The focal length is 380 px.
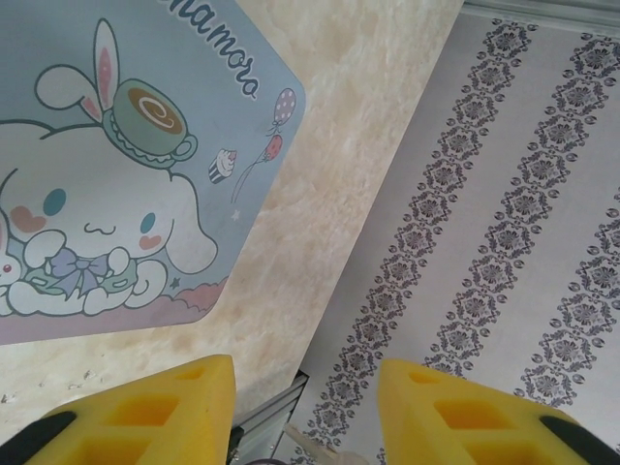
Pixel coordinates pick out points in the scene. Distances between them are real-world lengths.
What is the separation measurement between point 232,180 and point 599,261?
60.1cm

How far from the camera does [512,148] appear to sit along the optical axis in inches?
23.93

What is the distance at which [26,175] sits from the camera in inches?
3.83

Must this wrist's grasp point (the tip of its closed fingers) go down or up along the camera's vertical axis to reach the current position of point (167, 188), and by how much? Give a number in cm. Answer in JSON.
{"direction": "up", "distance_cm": 5.2}

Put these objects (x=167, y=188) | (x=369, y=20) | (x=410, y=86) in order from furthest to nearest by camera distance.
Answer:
(x=410, y=86) → (x=369, y=20) → (x=167, y=188)

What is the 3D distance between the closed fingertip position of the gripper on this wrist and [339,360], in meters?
0.633

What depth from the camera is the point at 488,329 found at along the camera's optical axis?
60.1 cm

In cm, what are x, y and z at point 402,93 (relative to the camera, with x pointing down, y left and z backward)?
(-19.5, -13.5, -51.9)

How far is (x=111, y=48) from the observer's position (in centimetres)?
10.1

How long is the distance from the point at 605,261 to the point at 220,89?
626mm

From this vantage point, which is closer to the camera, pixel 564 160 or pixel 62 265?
pixel 62 265

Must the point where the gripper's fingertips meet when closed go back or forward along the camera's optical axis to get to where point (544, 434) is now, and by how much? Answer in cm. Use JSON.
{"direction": "back", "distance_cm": 3.5}

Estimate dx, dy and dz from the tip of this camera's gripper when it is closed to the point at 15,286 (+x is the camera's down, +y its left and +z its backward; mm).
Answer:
(-20, 83, -13)

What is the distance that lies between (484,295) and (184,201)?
1.900ft

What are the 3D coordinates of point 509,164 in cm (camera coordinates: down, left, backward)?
(-11.5, -33.0, -60.8)

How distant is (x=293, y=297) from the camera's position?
1.602ft

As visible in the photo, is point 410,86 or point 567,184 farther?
point 567,184

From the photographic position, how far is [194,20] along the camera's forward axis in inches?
4.67

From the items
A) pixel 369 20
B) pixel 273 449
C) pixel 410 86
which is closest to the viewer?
pixel 369 20

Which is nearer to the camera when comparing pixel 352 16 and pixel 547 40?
pixel 352 16

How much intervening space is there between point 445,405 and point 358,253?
62.7 cm

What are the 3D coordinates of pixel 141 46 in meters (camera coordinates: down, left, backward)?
(-0.054, 0.046, -0.108)

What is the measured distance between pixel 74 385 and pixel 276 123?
0.681 ft

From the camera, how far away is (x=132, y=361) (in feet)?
0.909

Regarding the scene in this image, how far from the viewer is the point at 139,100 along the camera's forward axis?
0.376 ft

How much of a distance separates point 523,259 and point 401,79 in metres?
0.335

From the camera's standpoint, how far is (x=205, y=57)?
128 millimetres
